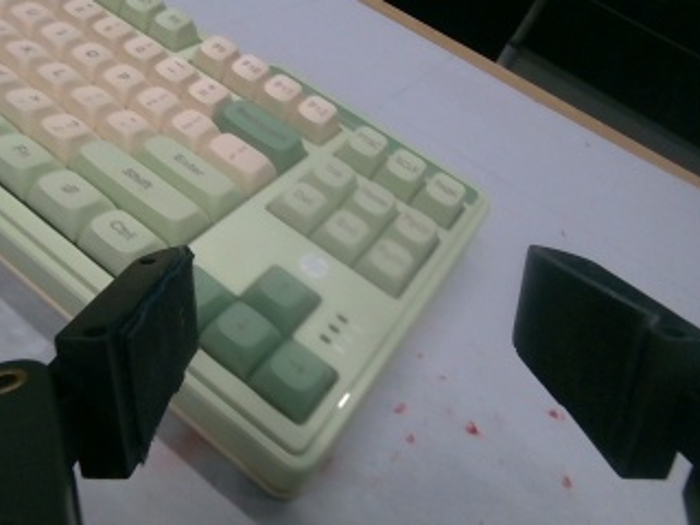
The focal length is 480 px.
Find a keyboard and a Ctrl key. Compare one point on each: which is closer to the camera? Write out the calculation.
Keyboard: at (106, 136), depth ≈ 17.4 cm
Ctrl key: at (114, 239), depth ≈ 14.2 cm
Compare the depths: 14.2 < 17.4
Closer to the camera: Ctrl key
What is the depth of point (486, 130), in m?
0.33
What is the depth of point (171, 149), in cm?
17.3
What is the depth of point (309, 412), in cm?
13.0
